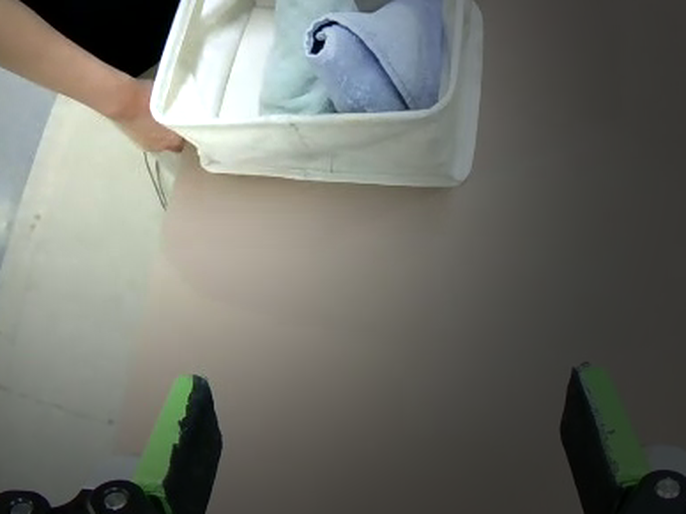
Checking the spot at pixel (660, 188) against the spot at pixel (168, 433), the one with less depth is the spot at pixel (168, 433).
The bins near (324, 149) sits 559 mm from the camera.
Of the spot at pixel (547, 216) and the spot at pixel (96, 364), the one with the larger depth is the spot at pixel (96, 364).
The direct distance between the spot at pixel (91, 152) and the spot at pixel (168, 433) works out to 1835 mm.
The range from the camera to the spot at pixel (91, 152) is 1776 mm.
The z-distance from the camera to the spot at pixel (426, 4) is 590 mm.
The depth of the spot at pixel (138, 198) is 1695 mm.
